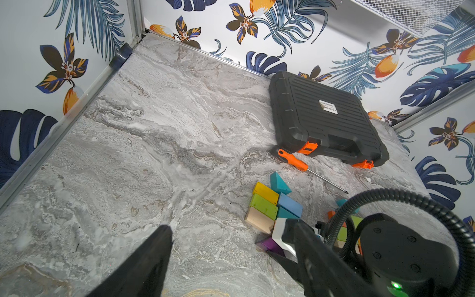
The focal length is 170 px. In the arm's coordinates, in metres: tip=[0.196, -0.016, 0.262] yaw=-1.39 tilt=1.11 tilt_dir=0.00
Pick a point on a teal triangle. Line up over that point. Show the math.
Teal triangle: at (279, 187)
Where the gripper would land: (187, 254)
Error right in the image ≈ 0.195 m
Error up in the image ≈ 0.127 m
Image right, in the arm's axes = (cos(yaw), sin(yaw)) = (cos(-1.39), sin(-1.39)) = (0.180, -0.984)
Image up, in the arm's axes = (-sin(yaw), cos(yaw)) = (0.984, 0.180)
Move = error right × image right + error up × image up = 0.195 × (0.180, -0.984) + 0.127 × (0.984, 0.180) = (0.160, -0.169) m
New position = tip + move = (0.196, -0.016) + (0.160, -0.169) = (0.356, -0.185) m
Distance to move = √(0.160² + (-0.169)²) = 0.233 m
Lined up before the move (within 0.02 m)? 0.233 ≥ 0.02, so no
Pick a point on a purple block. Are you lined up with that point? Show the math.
Purple block: at (268, 244)
Where the gripper would land: (187, 254)
Error right in the image ≈ 0.156 m
Error up in the image ≈ 0.016 m
Image right, in the arm's axes = (cos(yaw), sin(yaw)) = (cos(-1.39), sin(-1.39)) = (0.180, -0.984)
Image up, in the arm's axes = (-sin(yaw), cos(yaw)) = (0.984, 0.180)
Move = error right × image right + error up × image up = 0.156 × (0.180, -0.984) + 0.016 × (0.984, 0.180) = (0.044, -0.151) m
New position = tip + move = (0.196, -0.016) + (0.044, -0.151) = (0.240, -0.167) m
Distance to move = √(0.044² + (-0.151)²) = 0.157 m
Lined up (within 0.02 m)? 0.157 ≥ 0.02, so no
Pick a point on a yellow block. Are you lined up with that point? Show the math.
Yellow block: at (261, 190)
Where the gripper would land: (187, 254)
Error right in the image ≈ 0.151 m
Error up in the image ≈ 0.120 m
Image right, in the arm's axes = (cos(yaw), sin(yaw)) = (cos(-1.39), sin(-1.39)) = (0.180, -0.984)
Image up, in the arm's axes = (-sin(yaw), cos(yaw)) = (0.984, 0.180)
Move = error right × image right + error up × image up = 0.151 × (0.180, -0.984) + 0.120 × (0.984, 0.180) = (0.145, -0.127) m
New position = tip + move = (0.196, -0.016) + (0.145, -0.127) = (0.341, -0.143) m
Distance to move = √(0.145² + (-0.127)²) = 0.193 m
Lined up (within 0.02 m)? 0.193 ≥ 0.02, so no
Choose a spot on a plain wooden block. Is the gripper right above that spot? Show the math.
Plain wooden block: at (259, 221)
Where the gripper would land: (187, 254)
Error right in the image ≈ 0.140 m
Error up in the image ≈ 0.056 m
Image right, in the arm's axes = (cos(yaw), sin(yaw)) = (cos(-1.39), sin(-1.39)) = (0.180, -0.984)
Image up, in the arm's axes = (-sin(yaw), cos(yaw)) = (0.984, 0.180)
Move = error right × image right + error up × image up = 0.140 × (0.180, -0.984) + 0.056 × (0.984, 0.180) = (0.080, -0.128) m
New position = tip + move = (0.196, -0.016) + (0.080, -0.128) = (0.276, -0.144) m
Distance to move = √(0.080² + (-0.128)²) = 0.151 m
Lined up (within 0.02 m)? 0.151 ≥ 0.02, so no
